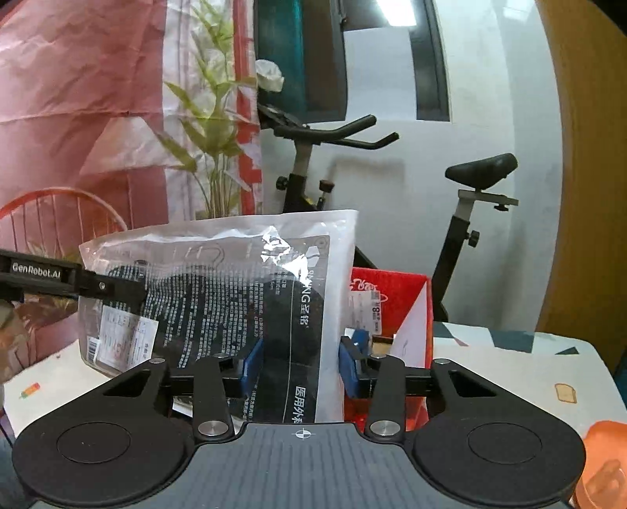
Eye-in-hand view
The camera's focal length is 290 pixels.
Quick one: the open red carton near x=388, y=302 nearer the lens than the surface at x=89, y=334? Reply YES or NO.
NO
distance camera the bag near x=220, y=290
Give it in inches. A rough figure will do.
7in
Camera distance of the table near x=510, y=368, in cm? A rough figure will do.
36cm
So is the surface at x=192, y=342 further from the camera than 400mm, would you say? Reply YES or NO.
NO
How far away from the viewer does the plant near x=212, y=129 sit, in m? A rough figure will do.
0.73m
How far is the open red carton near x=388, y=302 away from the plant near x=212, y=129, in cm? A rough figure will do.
66cm
